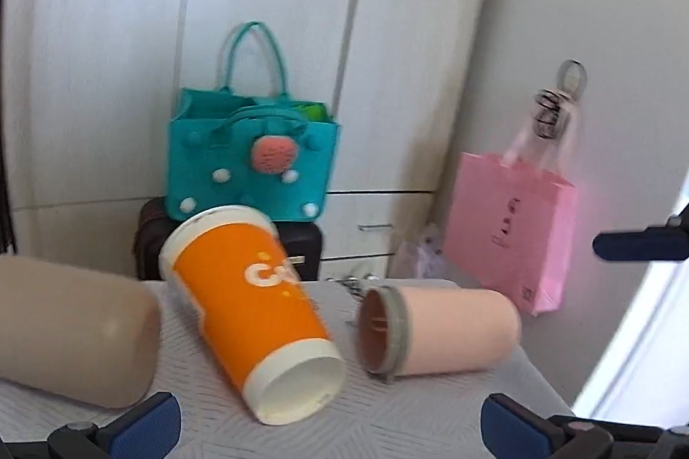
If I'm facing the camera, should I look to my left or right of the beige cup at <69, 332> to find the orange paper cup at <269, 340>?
left
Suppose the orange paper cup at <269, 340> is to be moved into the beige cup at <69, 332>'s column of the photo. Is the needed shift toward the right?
no
